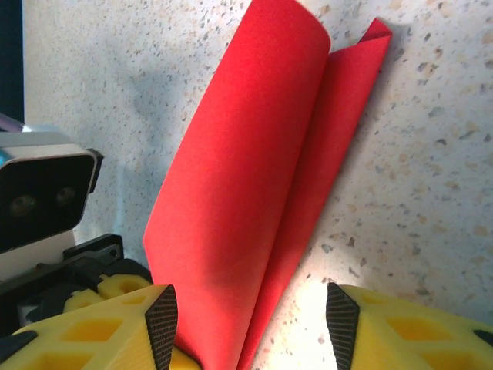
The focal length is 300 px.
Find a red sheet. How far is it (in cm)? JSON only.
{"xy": [243, 193], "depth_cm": 9.0}
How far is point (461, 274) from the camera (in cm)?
7.9
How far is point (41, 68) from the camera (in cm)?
42.3
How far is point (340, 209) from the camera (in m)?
0.103
